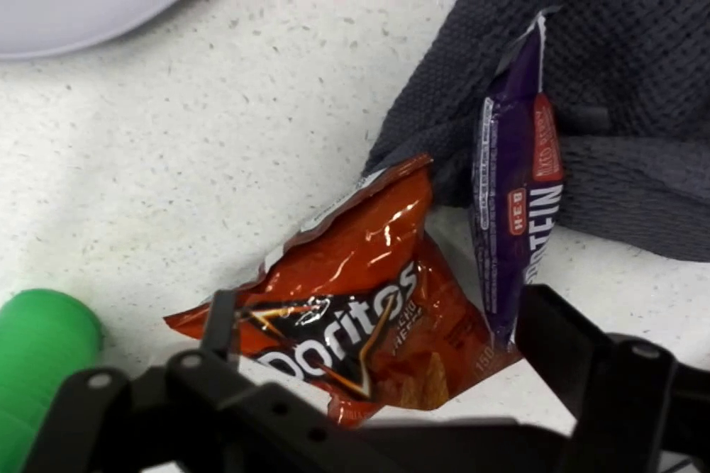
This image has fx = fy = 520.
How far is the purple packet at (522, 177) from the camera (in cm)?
20.2
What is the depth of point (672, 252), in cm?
22.9
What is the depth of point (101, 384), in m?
0.10
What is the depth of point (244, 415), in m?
0.09
